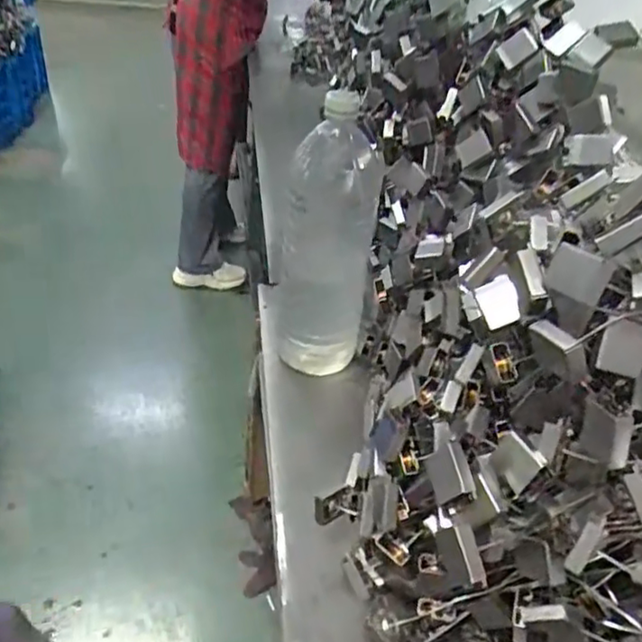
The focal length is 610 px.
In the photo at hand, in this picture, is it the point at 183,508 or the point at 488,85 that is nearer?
the point at 488,85

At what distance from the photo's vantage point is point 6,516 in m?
1.341

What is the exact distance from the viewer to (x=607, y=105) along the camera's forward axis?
0.535 meters

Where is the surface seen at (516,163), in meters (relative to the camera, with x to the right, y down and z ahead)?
(0.192, -0.155, 0.605)

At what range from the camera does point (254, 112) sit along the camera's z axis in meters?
2.186

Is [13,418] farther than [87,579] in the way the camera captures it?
Yes

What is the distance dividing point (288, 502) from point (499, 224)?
323 millimetres

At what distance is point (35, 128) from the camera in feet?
8.548

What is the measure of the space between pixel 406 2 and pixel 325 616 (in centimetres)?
65.5

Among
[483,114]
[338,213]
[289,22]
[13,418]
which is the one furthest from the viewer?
[289,22]

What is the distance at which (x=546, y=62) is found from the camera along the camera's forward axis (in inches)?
23.13

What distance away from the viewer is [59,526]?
133.9 cm

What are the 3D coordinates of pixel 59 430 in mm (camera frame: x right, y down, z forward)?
(-791, 332, 1862)

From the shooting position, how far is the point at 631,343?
35.3 cm

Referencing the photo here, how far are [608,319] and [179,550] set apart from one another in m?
1.188

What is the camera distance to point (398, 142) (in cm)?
74.9

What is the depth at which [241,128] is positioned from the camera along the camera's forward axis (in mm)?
2370

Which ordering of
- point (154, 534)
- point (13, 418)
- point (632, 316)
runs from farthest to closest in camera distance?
point (13, 418), point (154, 534), point (632, 316)

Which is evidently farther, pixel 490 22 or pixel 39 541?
pixel 39 541

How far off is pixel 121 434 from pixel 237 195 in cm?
127.1

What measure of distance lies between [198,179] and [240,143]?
0.723 ft

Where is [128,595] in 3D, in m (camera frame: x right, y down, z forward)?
(-0.393, 0.561, 1.255)

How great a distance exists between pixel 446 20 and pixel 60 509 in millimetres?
1242
